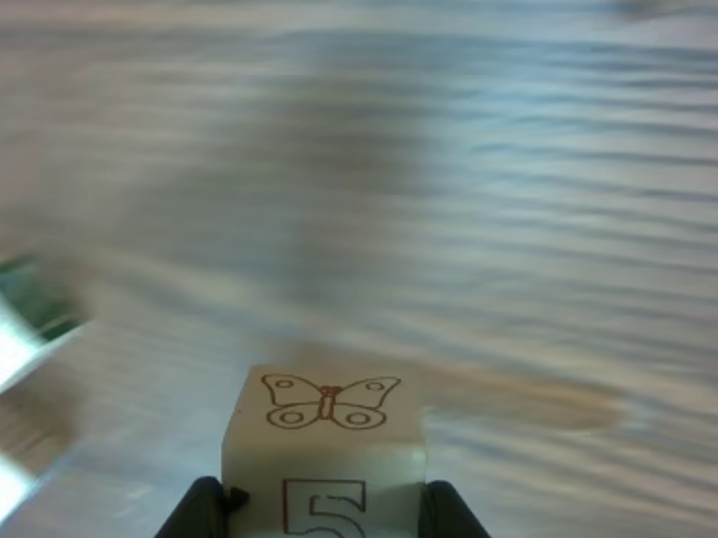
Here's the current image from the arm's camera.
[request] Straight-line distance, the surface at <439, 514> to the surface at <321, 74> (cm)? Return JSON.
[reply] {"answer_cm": 14.0}
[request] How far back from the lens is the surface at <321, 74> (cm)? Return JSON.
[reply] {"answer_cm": 18.4}
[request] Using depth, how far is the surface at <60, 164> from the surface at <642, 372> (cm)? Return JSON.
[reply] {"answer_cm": 19.7}
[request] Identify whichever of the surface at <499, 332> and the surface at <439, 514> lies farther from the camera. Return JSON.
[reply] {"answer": "surface at <499, 332>"}
